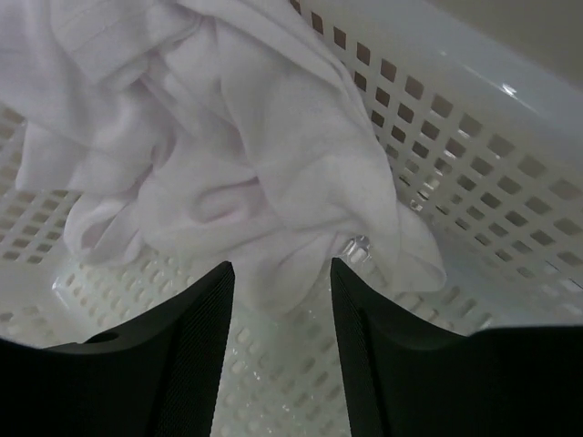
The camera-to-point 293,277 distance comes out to 20.1 cm.
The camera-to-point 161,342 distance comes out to 7.3 cm.
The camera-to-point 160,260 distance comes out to 22.5 cm.
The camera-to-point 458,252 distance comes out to 17.2 cm.
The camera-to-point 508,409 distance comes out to 3.2 cm.
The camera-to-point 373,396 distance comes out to 7.2 cm.
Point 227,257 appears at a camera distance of 20.8 cm.
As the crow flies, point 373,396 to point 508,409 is 4.4 cm.
